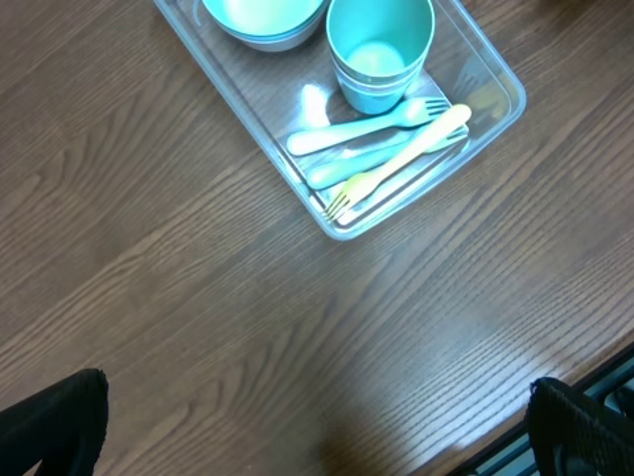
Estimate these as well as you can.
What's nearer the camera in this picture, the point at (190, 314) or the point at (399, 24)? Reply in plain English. The point at (399, 24), I think.
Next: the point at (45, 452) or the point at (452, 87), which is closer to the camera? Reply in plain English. I'd say the point at (45, 452).
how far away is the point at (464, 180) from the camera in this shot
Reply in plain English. Around 16.4 inches.
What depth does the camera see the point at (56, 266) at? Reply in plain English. Close to 17.4 inches.
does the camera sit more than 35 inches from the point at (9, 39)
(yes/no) no
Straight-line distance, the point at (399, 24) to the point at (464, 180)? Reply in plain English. My estimate is 6.2 inches.
